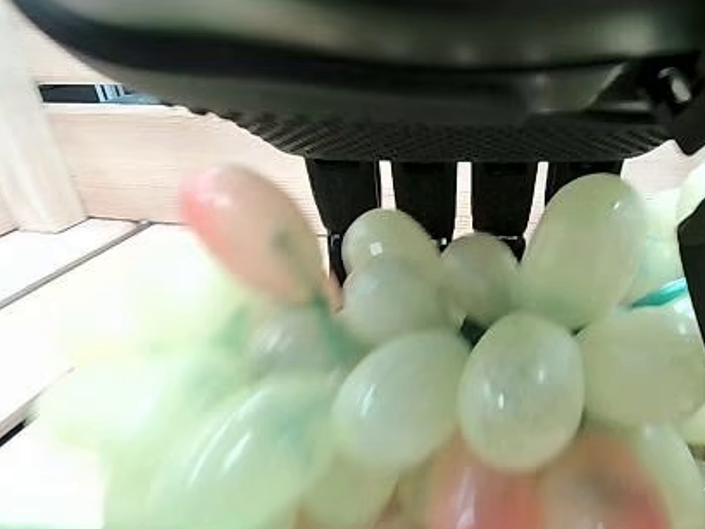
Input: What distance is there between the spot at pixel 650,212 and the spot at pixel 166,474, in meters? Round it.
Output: about 0.09 m
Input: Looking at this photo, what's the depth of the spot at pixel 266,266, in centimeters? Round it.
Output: about 11 cm
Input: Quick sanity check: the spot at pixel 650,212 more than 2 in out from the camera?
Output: yes
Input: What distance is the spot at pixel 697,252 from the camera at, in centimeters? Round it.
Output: about 6 cm
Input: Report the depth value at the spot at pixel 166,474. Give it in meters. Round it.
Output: about 0.09 m
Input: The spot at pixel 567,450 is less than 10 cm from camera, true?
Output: yes
